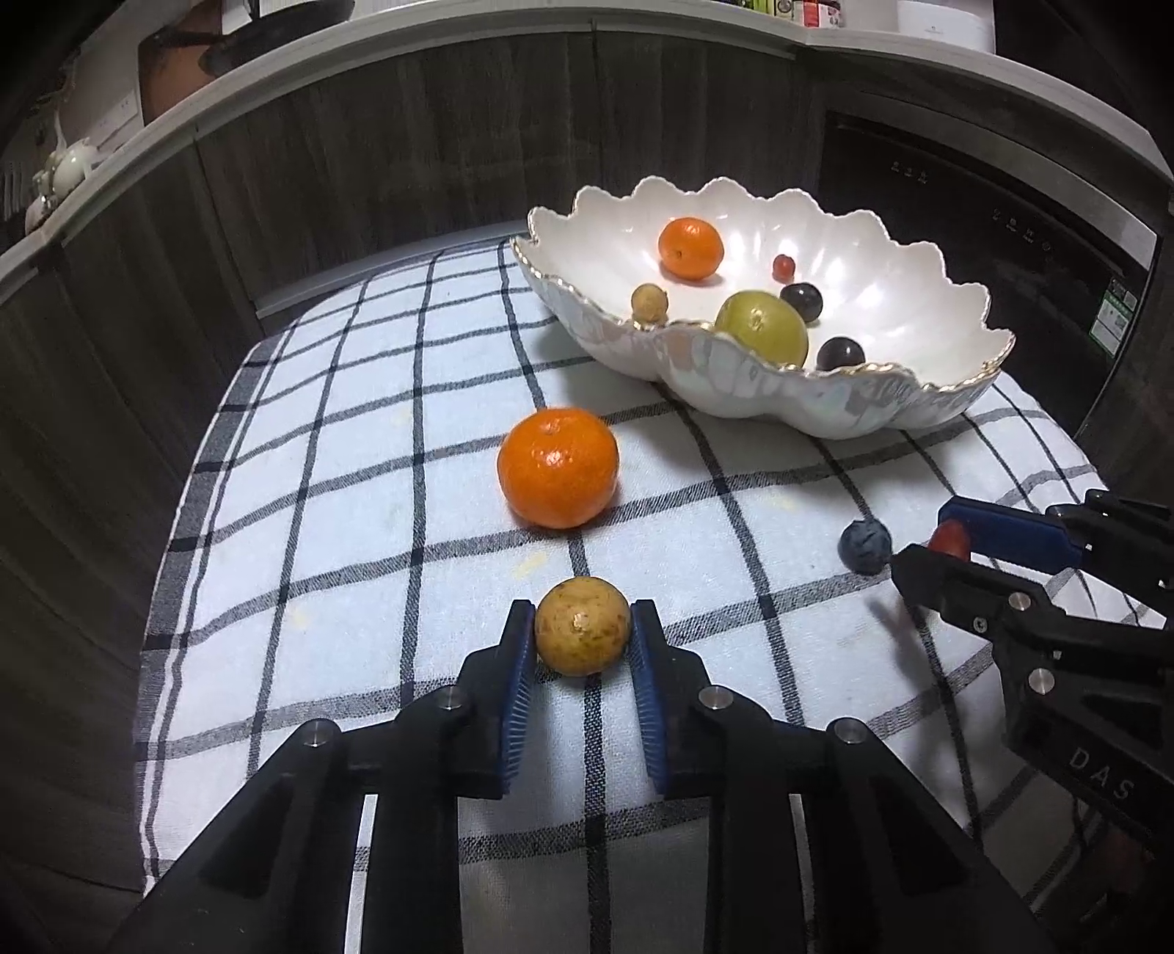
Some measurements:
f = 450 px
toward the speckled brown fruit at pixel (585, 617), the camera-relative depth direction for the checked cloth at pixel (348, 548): closer
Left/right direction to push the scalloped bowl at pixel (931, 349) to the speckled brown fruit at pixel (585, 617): left.
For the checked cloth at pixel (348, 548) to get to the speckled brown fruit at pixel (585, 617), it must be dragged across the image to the right.
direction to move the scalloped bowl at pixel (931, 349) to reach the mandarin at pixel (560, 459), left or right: left
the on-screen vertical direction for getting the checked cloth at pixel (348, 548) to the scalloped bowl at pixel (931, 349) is up
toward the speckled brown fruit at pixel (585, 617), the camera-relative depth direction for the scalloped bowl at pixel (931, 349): closer
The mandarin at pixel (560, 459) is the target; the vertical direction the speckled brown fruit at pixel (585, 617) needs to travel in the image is up.
